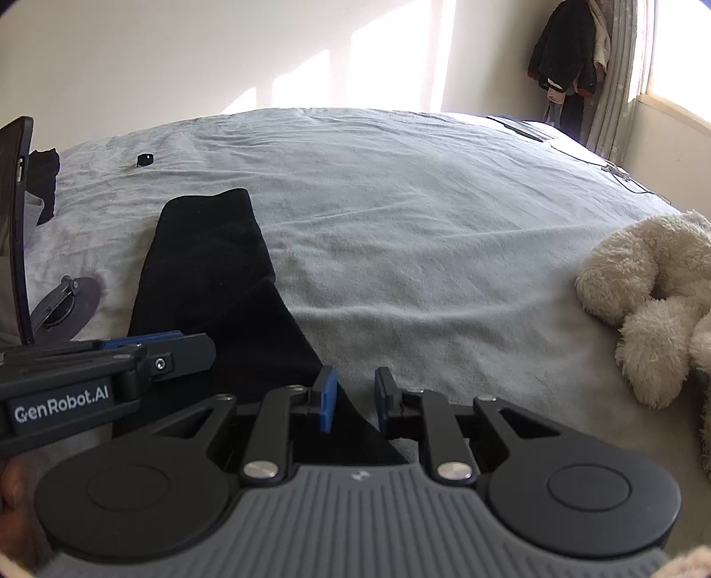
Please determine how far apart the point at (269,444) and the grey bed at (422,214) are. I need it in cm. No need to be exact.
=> 28
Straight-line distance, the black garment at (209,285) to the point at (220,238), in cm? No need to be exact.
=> 6
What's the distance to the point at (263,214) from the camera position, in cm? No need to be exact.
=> 29
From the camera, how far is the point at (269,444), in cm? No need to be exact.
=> 6
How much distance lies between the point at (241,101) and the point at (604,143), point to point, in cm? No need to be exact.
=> 201
